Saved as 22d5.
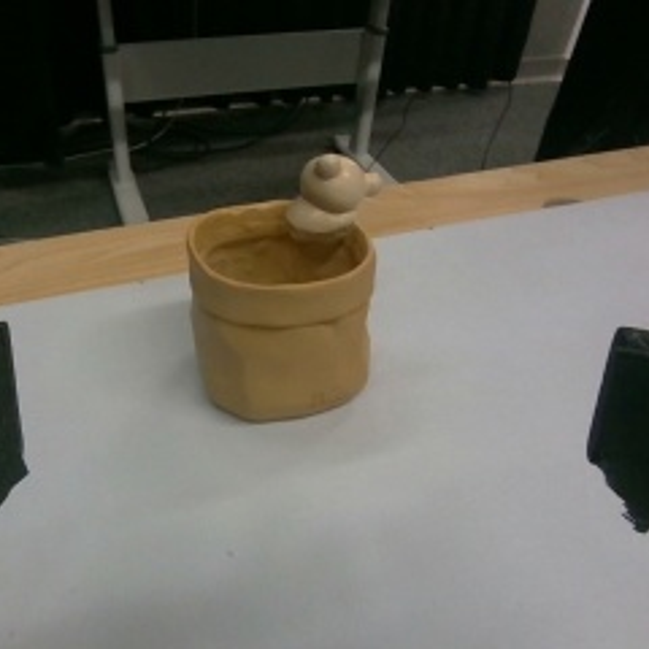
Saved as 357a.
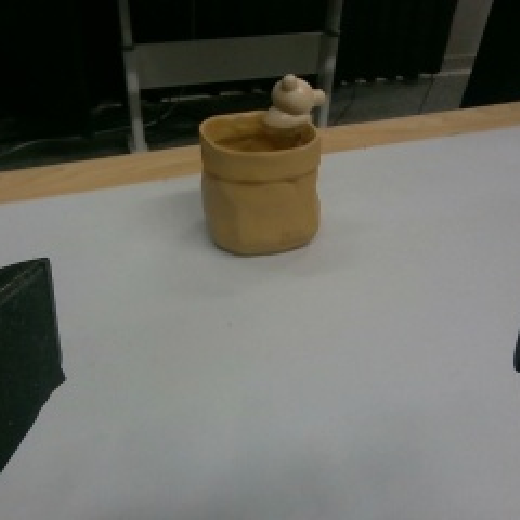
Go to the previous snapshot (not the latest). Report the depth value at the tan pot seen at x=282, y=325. 22.9 cm
